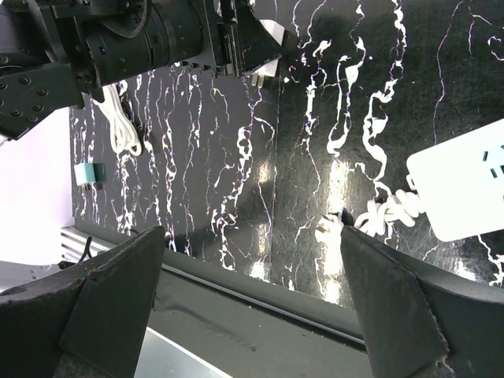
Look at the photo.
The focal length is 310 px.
Question: left or right of the jaws: the white power strip near [455, 176]
Answer: Pretty sure it's right.

Question: Give the along-axis distance from the fingertip plane to the white power strip near [455, 176].
Answer: Around 8.8cm forward.

